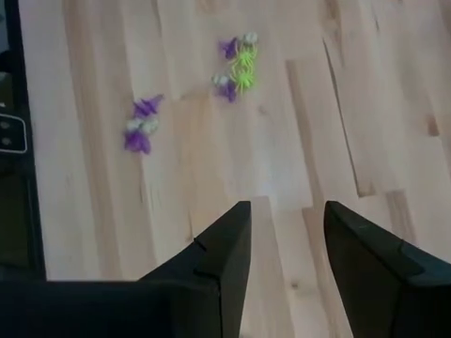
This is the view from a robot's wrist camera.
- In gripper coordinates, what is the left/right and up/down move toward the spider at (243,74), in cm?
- left: 3.5 cm / up: 3.4 cm
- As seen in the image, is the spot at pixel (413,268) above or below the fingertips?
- below
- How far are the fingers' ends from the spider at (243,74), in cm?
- around 24.9 cm
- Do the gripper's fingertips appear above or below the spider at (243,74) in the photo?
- below
